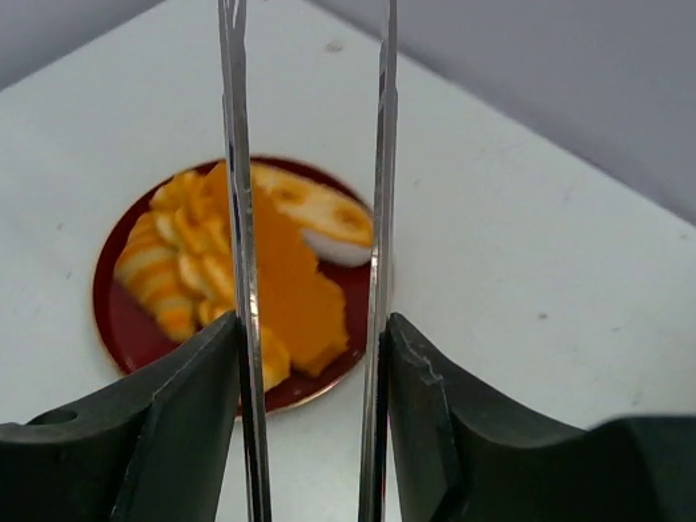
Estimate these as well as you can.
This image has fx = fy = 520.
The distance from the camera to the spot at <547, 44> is 0.590 m.
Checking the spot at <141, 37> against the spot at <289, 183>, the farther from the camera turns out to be the spot at <141, 37>.
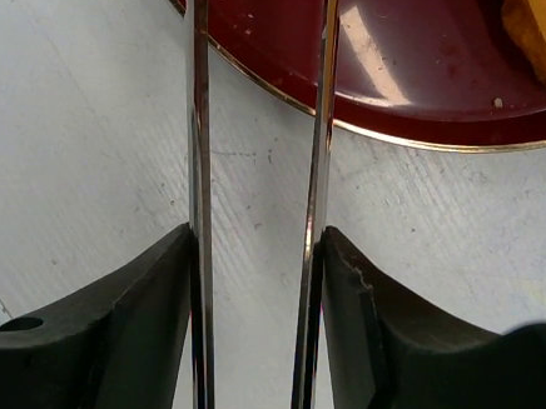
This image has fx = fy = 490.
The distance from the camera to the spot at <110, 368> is 0.075 m.
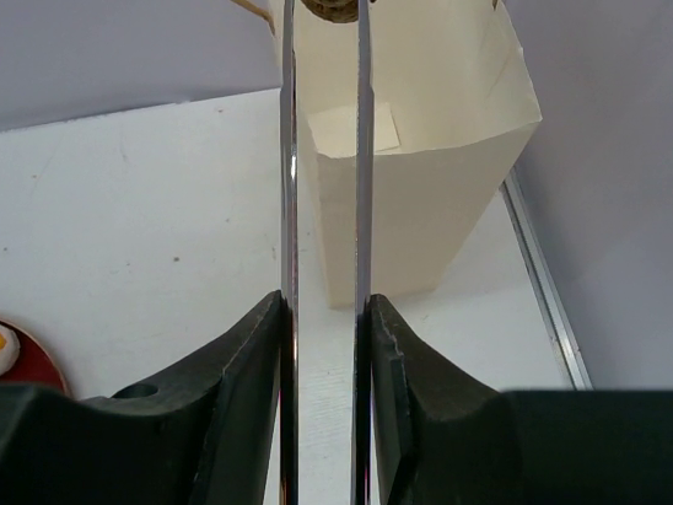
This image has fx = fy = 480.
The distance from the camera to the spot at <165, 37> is 0.547 m.
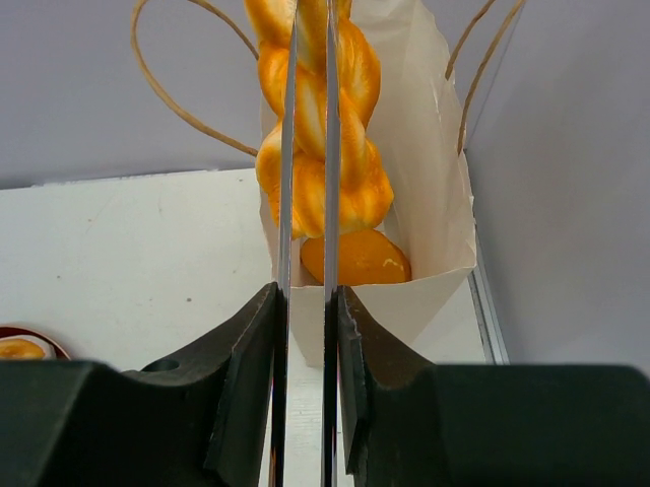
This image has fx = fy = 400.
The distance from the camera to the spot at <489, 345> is 0.527 m.
